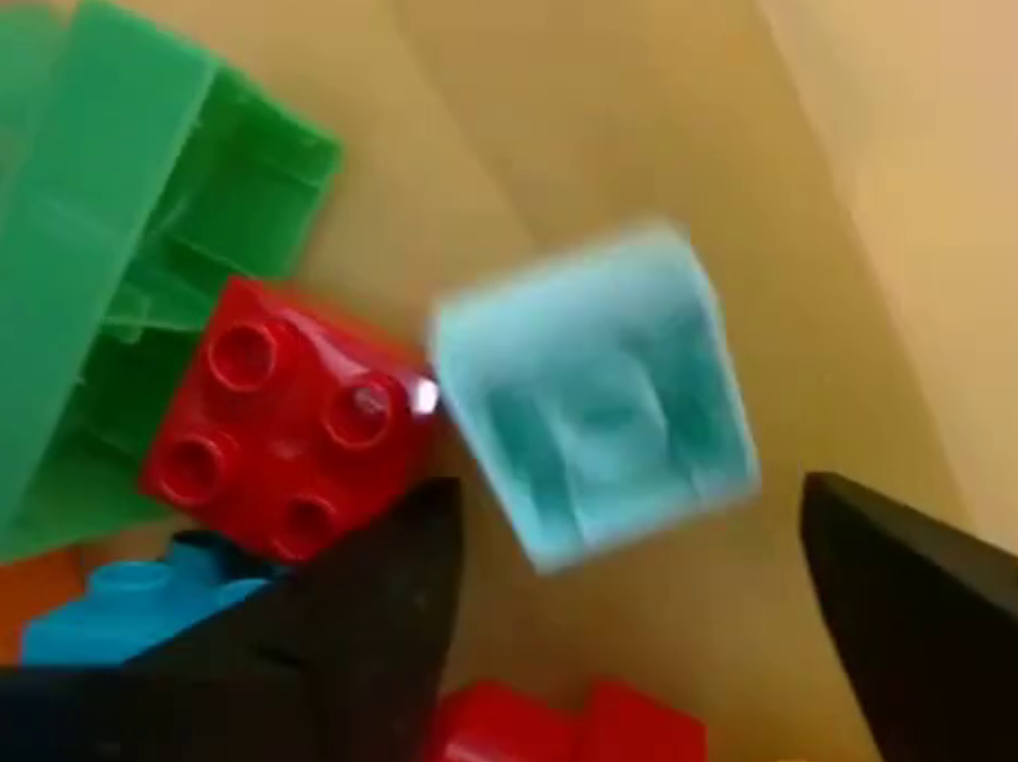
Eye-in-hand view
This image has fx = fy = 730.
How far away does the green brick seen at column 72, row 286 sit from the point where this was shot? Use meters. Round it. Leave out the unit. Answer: 0.08
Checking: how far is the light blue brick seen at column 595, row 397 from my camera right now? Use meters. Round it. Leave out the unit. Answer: 0.09
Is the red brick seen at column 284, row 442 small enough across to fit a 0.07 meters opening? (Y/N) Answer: Y
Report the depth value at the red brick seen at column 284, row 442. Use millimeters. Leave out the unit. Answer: 93
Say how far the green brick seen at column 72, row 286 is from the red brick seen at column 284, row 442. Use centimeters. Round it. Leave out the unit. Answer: 3
